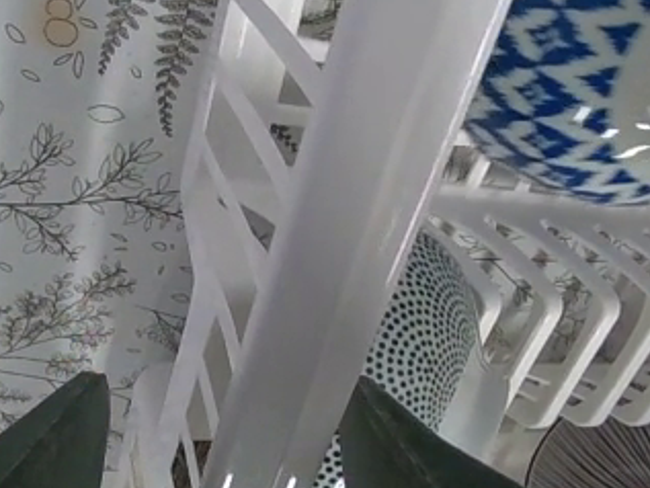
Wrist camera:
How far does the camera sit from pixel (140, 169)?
Roughly 25 centimeters.
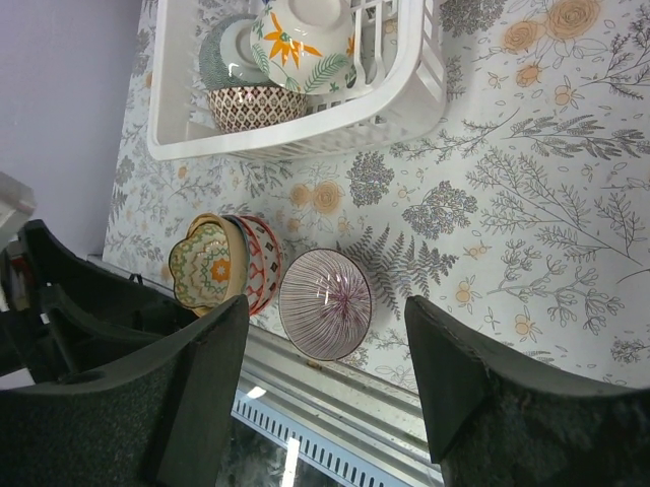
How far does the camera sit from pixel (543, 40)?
Roughly 35 centimeters.
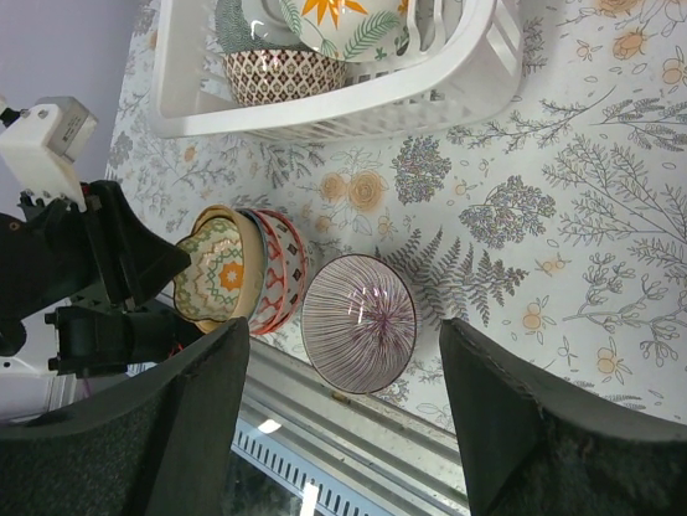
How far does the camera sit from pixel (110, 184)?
Roughly 35 centimeters.
